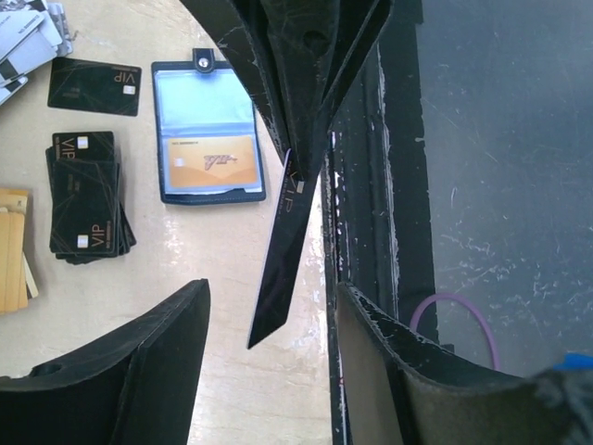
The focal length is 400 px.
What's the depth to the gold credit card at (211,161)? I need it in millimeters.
400 mm

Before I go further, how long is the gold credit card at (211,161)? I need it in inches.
3.4 in

